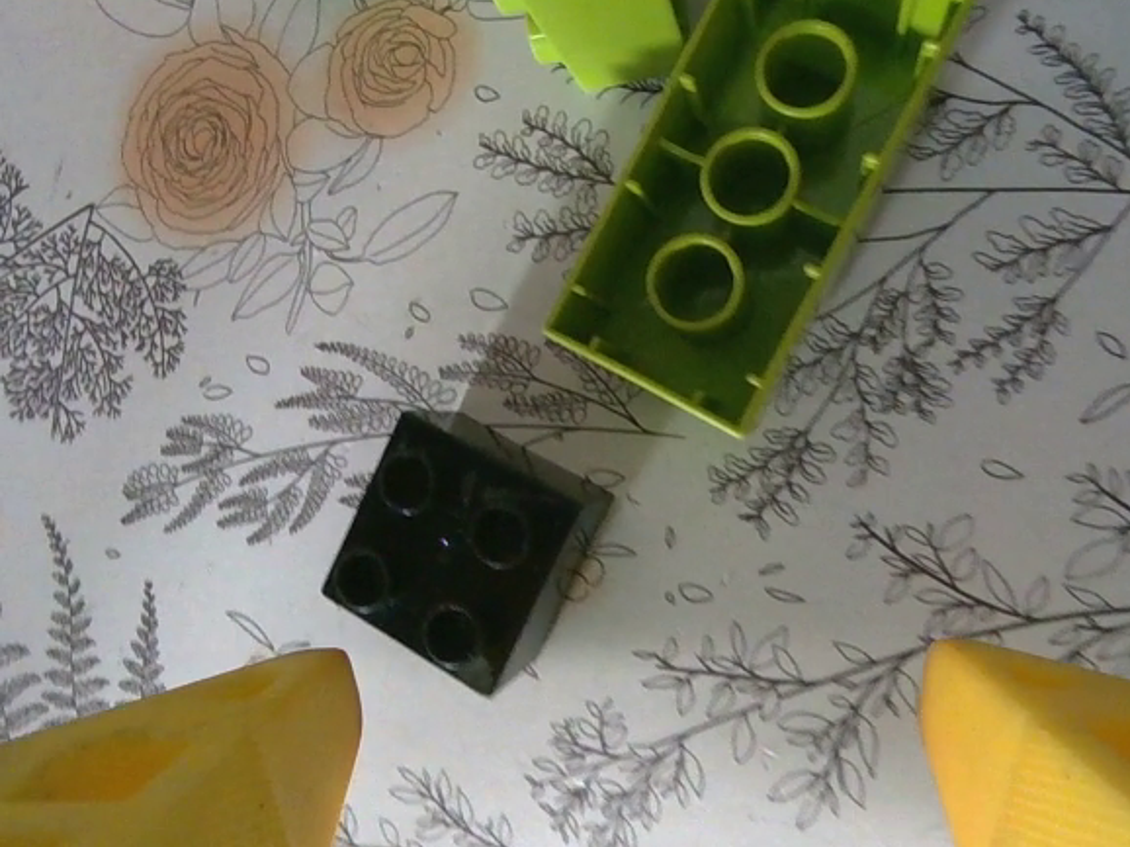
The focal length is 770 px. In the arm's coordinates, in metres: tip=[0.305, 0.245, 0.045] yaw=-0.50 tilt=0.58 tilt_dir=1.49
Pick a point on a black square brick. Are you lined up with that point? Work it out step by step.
Black square brick: at (466, 550)
Going straight down, the gripper lands at: (688, 633)
Error right in the picture ~ -0.028 m
Error up in the picture ~ 0.016 m
Picture right, in the arm's axes = (cos(yaw), sin(yaw)) = (cos(-0.50), sin(-0.50)) = (0.878, -0.479)
Picture up, in the arm's axes = (-sin(yaw), cos(yaw)) = (0.479, 0.878)
Move = error right * picture right + error up * picture up = -0.028 * (0.878, -0.479) + 0.016 * (0.479, 0.878) = (-0.017, 0.027) m
New position = tip + move = (0.305, 0.245) + (-0.017, 0.027) = (0.288, 0.272) m
Length of the move = sqrt((-0.017)**2 + 0.027**2) = 0.032 m
Lined up (within 0.02 m)? 0.032 >= 0.02, so no
